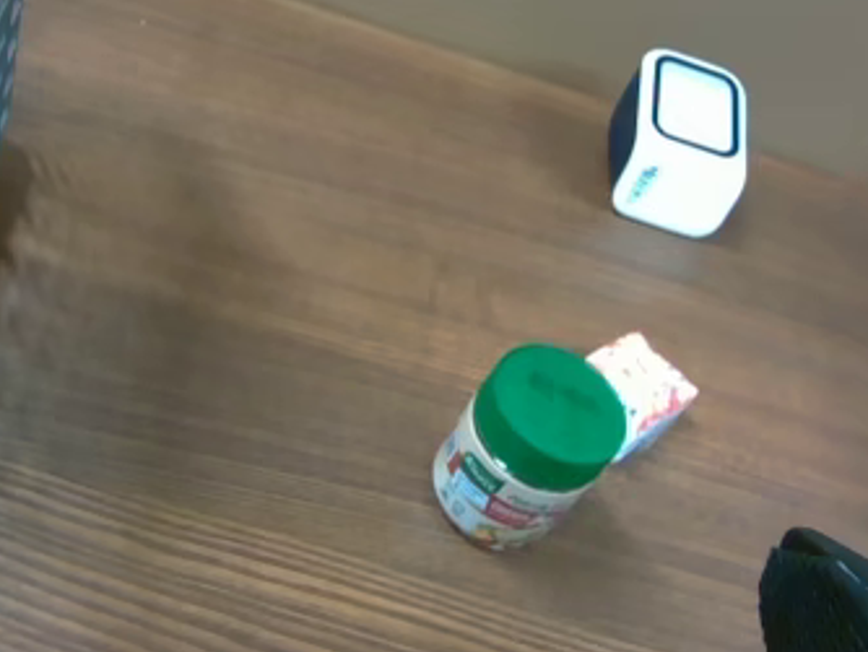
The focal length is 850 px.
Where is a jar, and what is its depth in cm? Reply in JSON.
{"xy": [534, 445], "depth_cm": 36.0}
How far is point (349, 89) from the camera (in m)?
0.667
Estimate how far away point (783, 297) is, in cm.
63.0
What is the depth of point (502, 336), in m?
0.522
